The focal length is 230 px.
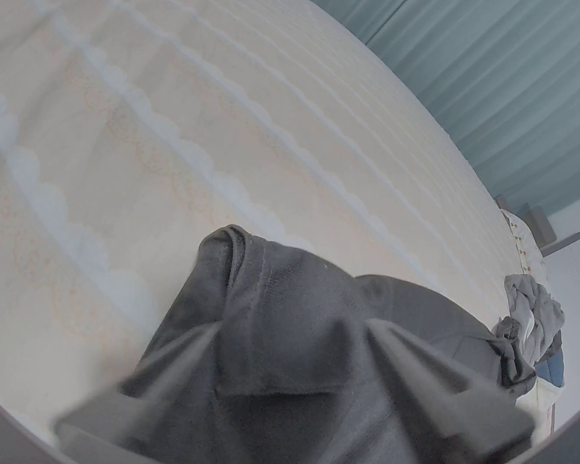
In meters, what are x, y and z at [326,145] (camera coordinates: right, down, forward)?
(0.034, -0.080, 0.200)

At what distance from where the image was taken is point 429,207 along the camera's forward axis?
0.285 meters

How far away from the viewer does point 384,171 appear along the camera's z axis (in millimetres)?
245

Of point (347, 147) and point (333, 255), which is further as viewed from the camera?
point (347, 147)

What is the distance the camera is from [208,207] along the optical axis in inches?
4.50

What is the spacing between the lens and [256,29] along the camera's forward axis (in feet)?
0.804

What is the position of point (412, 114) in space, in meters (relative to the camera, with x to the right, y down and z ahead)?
(0.345, -0.326, 0.539)

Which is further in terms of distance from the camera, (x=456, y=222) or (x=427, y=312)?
(x=456, y=222)

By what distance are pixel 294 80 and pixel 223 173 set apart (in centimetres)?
17.4

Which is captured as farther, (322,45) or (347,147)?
(322,45)

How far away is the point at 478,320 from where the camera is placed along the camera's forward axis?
0.811ft

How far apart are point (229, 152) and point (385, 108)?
384 mm

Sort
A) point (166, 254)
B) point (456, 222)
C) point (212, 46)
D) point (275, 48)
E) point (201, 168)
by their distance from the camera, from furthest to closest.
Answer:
point (456, 222) > point (275, 48) > point (212, 46) > point (201, 168) > point (166, 254)

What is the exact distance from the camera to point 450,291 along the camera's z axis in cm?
22.4

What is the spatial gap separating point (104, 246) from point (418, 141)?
0.524 m

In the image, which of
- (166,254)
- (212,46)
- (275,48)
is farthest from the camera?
(275,48)

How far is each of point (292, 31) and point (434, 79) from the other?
1.116m

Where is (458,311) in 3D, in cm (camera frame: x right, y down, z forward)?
(18.4, 9.1, 21.0)

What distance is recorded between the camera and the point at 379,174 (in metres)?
0.234

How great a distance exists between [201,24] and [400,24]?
127.5 cm

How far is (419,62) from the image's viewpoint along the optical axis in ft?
3.040

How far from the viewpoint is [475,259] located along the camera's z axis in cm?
32.9

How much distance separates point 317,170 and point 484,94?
142.4cm
